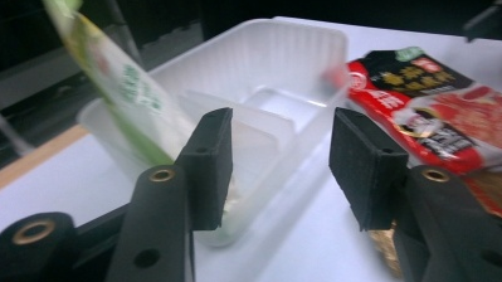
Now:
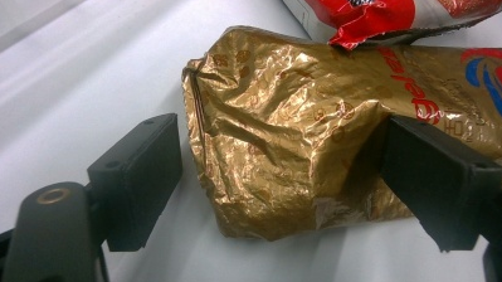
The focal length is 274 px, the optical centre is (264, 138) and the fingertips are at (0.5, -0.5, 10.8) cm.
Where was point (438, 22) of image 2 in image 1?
out of view
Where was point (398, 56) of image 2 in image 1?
[478, 182]
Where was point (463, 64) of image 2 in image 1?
out of view
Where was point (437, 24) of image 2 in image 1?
out of view
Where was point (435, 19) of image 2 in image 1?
out of view
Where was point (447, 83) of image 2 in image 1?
out of view
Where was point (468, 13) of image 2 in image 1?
out of view
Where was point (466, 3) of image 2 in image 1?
out of view
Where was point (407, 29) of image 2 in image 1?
[479, 167]
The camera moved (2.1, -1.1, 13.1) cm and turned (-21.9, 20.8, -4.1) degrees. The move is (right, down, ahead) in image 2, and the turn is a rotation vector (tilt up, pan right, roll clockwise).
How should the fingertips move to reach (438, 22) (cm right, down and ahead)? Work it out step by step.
Same point in image 1: out of view, so can't triangulate
Depth: about 13.0 cm
Right of the camera: about 8.4 cm
Down from the camera: about -5.6 cm
Offset = (right, down, depth) - fingertips = (8.4, -5.6, 13.0) - (0.5, -0.5, 10.8) = (7.9, -5.1, 2.2) cm
Would closing now pinch that exact spot? no
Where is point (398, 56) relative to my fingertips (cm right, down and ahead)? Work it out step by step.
Same point in image 1: (478, 182)
Lens distortion: small
Corrected for the turn = (478, 182) rotated by (21.9, -20.8, 4.1) degrees = (349, 86)
Parallax in x = 349 - 398 = -49 px
Pixels from centre = 349 - 264 = 85 px
Depth = (focal length * move right - pixels from centre * move ahead) / parallax = (274 * 2.1 - 85 * 13.1) / (-49) = (575.4 - 1113.5) / (-49) = -538.1 / (-49) = 11.0 cm
Right of the camera = (x - centre x) * depth / focal length = (398 - 264) * 11.0 / 274 = 5.4 cm
Down from the camera = (y - centre y) * depth / focal length = (56 - 138) * 11.0 / 274 = -3.3 cm
Offset = (right, down, depth) - fingertips = (5.4, -3.3, 11.0) - (0.5, -0.5, 10.8) = (4.9, -2.8, 0.2) cm
Would closing now pinch that exact spot? no
